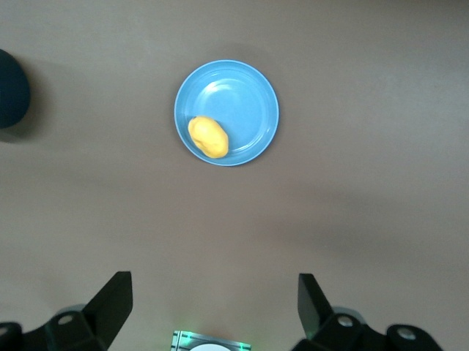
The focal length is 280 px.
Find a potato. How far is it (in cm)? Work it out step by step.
Location: (209, 137)
Opposite edges: (191, 119), (226, 154)
Span in the image = √((226 − 191)² + (154 − 119)²) = 49 px
Physical span ≈ 9.2 cm
Distance = focal length × physical span ÷ span in the image = 280 × 9.2 ÷ 49 = 52.6 cm
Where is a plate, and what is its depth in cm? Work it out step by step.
Location: (242, 102)
Opposite edges: (202, 65), (250, 160)
Span in the image = √((250 − 202)² + (160 − 65)²) = 106 px
Physical span ≈ 20.2 cm
Distance = focal length × physical span ÷ span in the image = 280 × 20.2 ÷ 106 = 53.4 cm
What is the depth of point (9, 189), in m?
0.621
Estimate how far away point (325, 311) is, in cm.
11.4
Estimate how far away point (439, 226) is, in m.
0.610
